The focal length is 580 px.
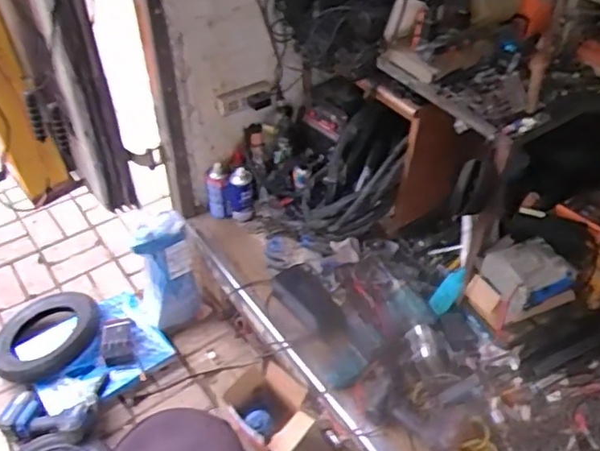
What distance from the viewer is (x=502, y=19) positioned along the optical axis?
4.488 ft

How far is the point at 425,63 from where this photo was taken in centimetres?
123.9

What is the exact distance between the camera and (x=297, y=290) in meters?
1.508

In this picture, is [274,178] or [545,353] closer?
[545,353]

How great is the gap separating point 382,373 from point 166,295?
694 millimetres

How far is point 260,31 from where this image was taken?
1461 millimetres

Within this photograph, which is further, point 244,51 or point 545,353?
point 244,51

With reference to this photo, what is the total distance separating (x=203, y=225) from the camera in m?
1.716

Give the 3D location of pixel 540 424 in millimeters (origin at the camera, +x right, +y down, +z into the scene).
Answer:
(509, 422, 1223)

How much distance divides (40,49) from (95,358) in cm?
83.7

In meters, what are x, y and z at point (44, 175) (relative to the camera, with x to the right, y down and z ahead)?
(-0.751, -0.146, 1.702)

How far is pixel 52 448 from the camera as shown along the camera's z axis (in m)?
1.451

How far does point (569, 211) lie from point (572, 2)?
0.480 meters

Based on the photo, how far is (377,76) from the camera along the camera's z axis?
136.3 cm

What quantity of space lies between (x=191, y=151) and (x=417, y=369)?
812mm

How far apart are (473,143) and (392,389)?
594 millimetres

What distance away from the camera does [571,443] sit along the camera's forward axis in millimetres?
1187

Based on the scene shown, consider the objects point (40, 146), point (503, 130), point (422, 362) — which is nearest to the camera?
point (503, 130)

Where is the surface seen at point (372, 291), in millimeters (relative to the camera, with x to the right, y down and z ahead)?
(186, 169, 1472)

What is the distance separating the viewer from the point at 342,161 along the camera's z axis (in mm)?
1567

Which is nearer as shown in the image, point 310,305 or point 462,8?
point 462,8

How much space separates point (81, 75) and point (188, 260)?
1.827 ft

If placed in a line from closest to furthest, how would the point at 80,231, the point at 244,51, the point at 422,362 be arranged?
the point at 422,362
the point at 244,51
the point at 80,231
